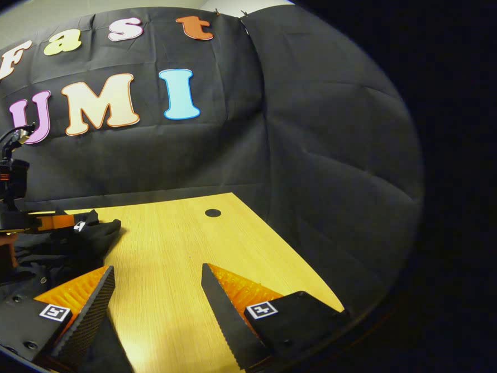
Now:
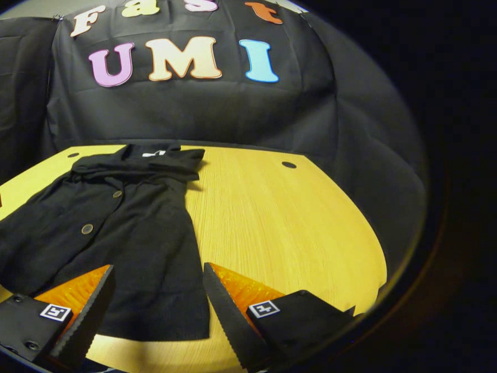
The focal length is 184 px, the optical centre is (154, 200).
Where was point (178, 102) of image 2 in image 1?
[98, 156]
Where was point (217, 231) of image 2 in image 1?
[137, 323]
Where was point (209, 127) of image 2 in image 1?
[134, 177]
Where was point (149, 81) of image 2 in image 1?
[66, 136]
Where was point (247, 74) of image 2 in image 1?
[166, 113]
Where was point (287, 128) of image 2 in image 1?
[215, 163]
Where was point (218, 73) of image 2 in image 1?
[135, 118]
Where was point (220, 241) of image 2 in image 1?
[141, 333]
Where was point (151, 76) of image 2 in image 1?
[68, 131]
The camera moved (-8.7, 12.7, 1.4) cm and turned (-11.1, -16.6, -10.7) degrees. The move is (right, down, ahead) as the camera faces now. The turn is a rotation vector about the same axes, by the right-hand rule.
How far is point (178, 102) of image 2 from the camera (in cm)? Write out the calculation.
Same point in image 1: (98, 156)
Lens distortion: too large to triangulate
Depth by eye ≈ 79.0 cm
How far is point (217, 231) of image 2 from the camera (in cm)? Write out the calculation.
Same point in image 1: (137, 323)
Lens distortion: too large to triangulate
Depth by eye ≈ 27.0 cm
